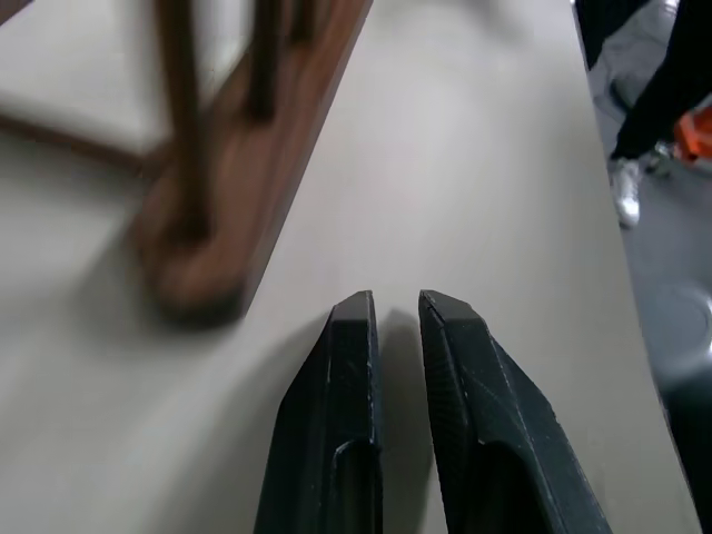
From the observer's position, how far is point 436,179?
0.14 m

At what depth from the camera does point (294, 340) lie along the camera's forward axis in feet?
0.31

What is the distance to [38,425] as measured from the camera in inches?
2.98

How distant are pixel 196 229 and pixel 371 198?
53 millimetres

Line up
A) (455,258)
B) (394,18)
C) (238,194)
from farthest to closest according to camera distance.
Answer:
1. (394,18)
2. (455,258)
3. (238,194)

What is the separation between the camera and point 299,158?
4.51 inches

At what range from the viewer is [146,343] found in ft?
0.28

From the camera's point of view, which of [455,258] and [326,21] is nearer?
[455,258]

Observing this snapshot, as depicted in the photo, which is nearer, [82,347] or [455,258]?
[82,347]

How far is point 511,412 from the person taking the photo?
0.206 ft

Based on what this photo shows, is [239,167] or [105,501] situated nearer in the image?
[105,501]

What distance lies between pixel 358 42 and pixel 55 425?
16.0 cm

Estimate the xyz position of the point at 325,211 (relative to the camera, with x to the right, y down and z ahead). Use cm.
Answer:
(-0.8, -1.5, 11.6)

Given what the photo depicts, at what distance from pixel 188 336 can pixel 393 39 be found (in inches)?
5.94

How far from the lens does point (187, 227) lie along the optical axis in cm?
8.9

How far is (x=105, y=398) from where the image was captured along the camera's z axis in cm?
8.0

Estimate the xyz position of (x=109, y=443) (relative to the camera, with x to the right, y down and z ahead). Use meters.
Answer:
(-0.044, 0.031, 0.077)

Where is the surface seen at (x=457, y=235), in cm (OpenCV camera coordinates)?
(2.9, -0.9, 12.6)

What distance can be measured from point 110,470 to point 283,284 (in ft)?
0.16

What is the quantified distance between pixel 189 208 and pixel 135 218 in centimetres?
2.0

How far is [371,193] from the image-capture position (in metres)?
0.13

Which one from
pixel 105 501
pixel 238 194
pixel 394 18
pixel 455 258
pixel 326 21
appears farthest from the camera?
pixel 394 18

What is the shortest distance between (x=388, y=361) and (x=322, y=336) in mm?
23
